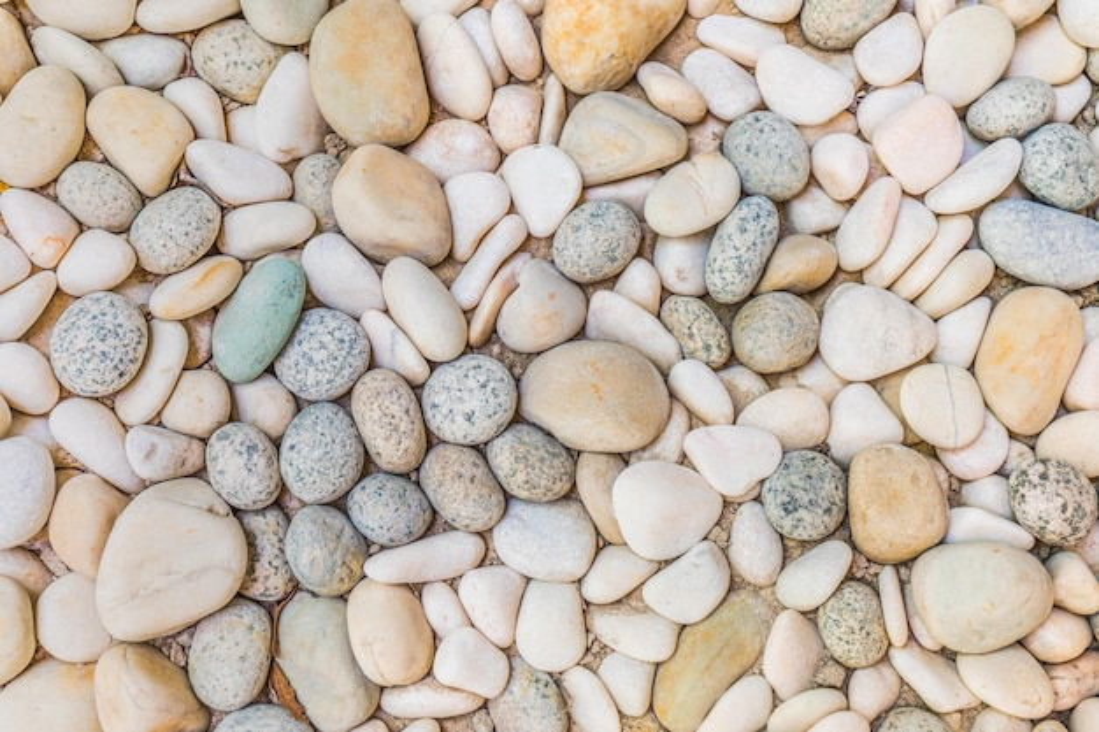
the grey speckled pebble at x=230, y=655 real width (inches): 1
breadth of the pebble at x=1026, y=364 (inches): 1
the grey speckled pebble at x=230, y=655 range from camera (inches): 18
